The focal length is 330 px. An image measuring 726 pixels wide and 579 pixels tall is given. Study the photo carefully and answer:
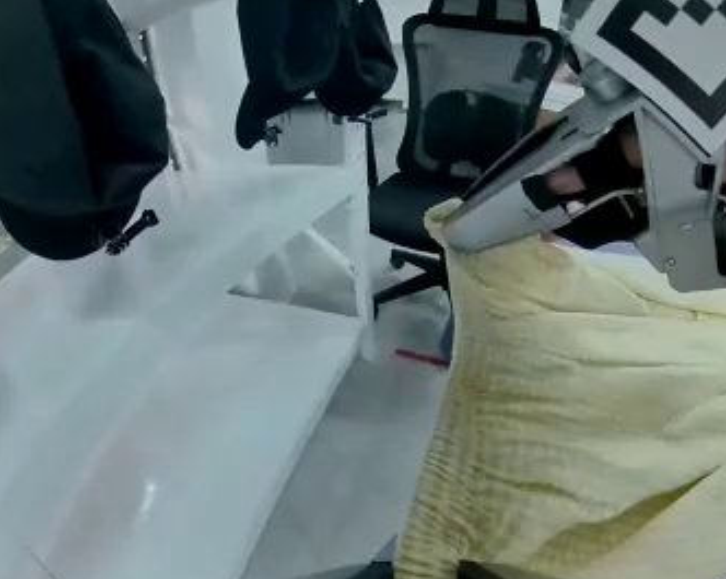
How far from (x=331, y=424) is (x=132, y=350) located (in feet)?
2.253

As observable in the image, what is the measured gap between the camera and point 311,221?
63.1 cm

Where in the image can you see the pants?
(637,424)

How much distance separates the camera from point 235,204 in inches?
23.50

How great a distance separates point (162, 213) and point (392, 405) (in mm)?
752

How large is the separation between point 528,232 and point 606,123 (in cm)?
6.2

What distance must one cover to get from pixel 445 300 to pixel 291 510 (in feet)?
3.170

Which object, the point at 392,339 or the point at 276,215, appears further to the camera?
the point at 392,339

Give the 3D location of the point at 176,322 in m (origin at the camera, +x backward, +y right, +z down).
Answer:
(-0.375, -0.218, 0.027)

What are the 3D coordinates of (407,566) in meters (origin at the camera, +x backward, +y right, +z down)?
(-0.084, 0.012, 0.092)

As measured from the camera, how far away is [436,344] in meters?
1.143

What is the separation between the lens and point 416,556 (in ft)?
0.285

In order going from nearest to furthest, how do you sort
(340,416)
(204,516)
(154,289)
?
1. (154,289)
2. (204,516)
3. (340,416)

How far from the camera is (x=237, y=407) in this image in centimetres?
77.5

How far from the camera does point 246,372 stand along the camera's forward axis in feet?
2.850

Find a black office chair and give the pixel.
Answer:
(469, 90)

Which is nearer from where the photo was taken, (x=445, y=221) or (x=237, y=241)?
(x=445, y=221)

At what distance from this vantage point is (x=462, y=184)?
1.179 metres

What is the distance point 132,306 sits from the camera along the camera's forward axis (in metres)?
0.361
